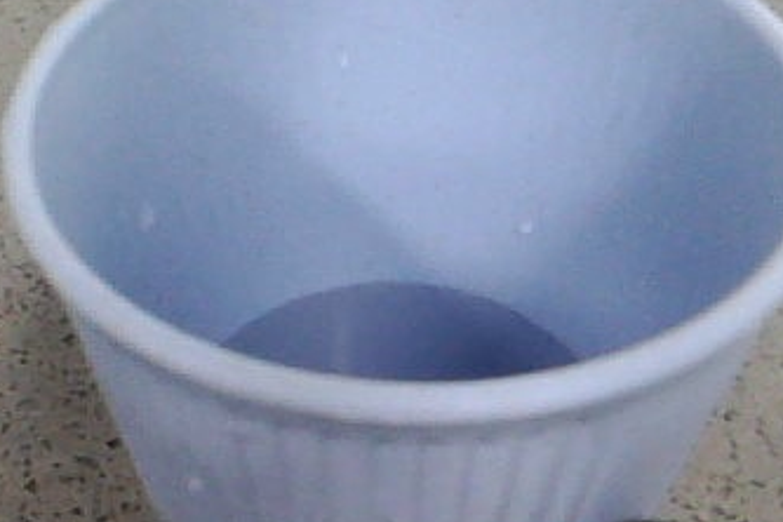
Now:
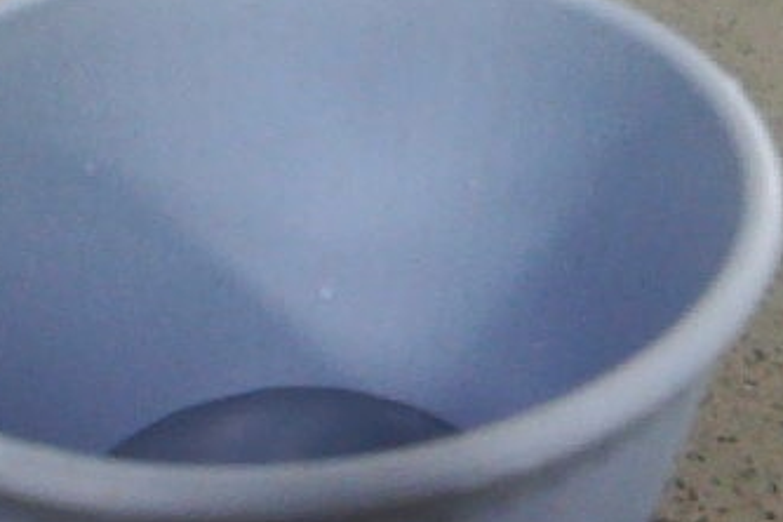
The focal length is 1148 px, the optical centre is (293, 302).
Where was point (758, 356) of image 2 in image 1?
hidden
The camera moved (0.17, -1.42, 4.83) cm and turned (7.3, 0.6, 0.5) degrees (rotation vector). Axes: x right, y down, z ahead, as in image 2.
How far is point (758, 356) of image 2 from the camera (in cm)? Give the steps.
In image 1: hidden, so can't triangulate
Depth by eye ≈ 22.5 cm
